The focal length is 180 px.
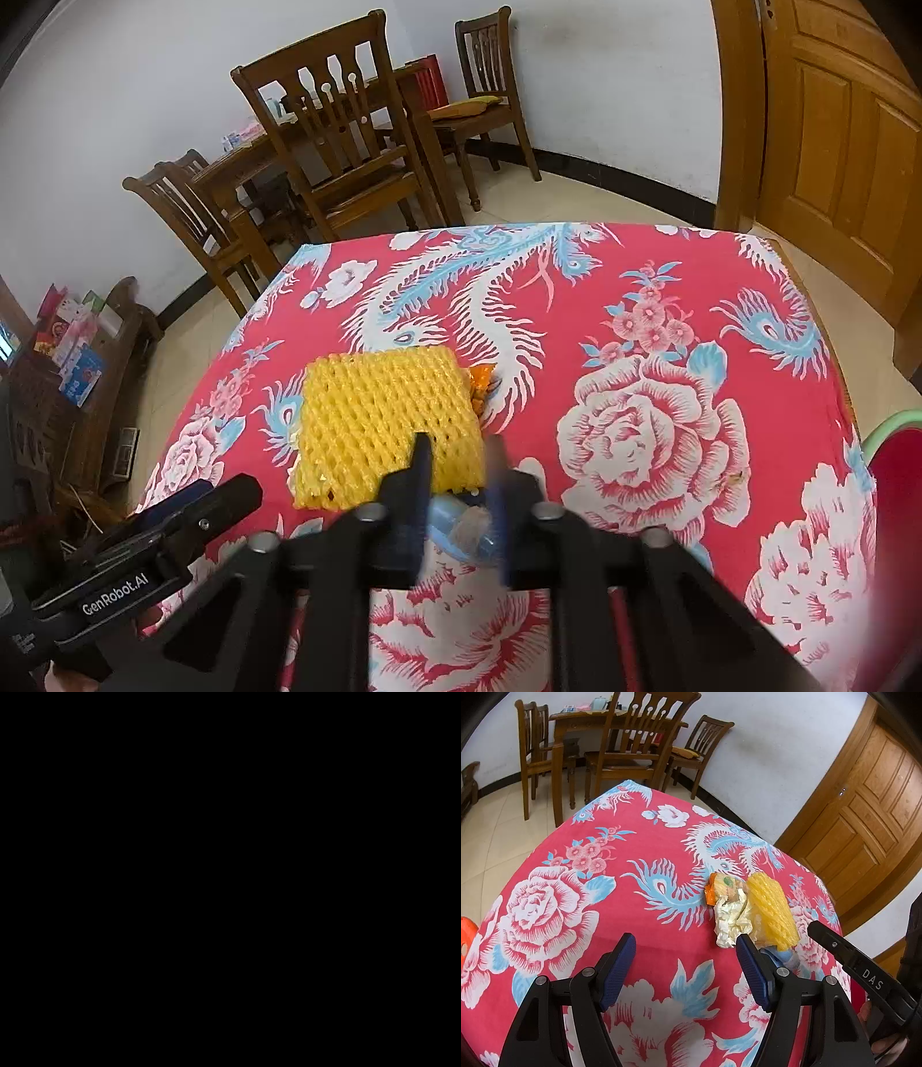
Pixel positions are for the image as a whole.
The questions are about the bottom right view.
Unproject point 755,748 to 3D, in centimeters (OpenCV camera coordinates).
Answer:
(57.1, -119.0, 106.4)

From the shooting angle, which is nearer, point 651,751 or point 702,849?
point 702,849

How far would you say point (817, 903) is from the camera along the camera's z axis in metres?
0.310

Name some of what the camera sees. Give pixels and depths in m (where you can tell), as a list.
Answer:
- orange stool [467, 931]
- dining table [582, 720]
- yellow foam fruit net [772, 911]
- light-blue scrap [781, 956]: 0.167 m
- wooden door [870, 813]
- red flowered tablecloth [639, 911]: 0.167 m

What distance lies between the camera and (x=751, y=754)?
1.127 meters

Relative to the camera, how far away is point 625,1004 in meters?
0.113

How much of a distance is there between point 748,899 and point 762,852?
0.211 m

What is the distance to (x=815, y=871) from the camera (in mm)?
1286

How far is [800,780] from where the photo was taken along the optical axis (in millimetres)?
928

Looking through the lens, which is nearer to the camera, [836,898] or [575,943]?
[575,943]

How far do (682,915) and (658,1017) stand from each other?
103 millimetres

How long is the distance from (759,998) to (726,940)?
0.078 meters

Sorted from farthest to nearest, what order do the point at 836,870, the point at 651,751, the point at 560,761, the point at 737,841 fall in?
1. the point at 836,870
2. the point at 651,751
3. the point at 560,761
4. the point at 737,841

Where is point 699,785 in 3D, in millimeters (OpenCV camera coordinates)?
(127, -1106, 1657)

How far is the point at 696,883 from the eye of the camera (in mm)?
214

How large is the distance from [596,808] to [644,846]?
0.389 ft

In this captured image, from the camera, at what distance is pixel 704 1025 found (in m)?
0.121

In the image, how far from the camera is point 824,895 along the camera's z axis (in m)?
0.350
